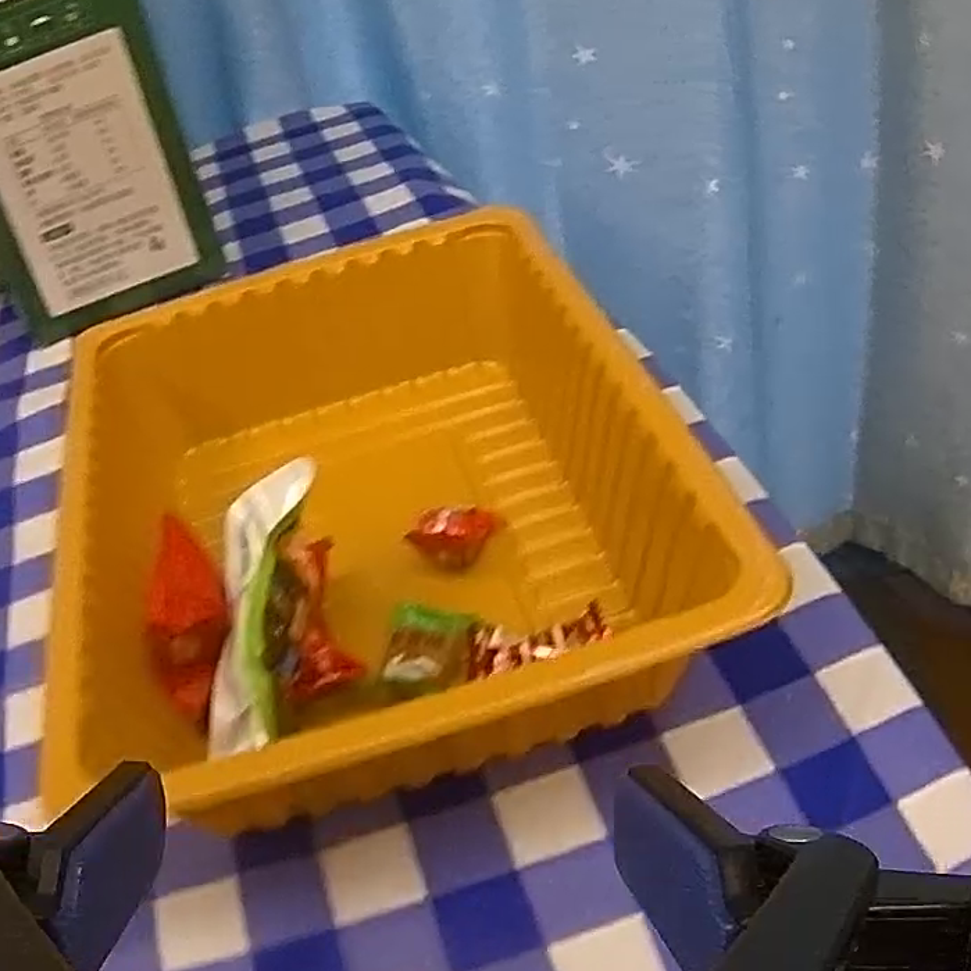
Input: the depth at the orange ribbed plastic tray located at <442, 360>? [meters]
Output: I'd say 0.478 meters.
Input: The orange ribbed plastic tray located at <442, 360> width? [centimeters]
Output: The orange ribbed plastic tray located at <442, 360>: about 21.2 centimeters.
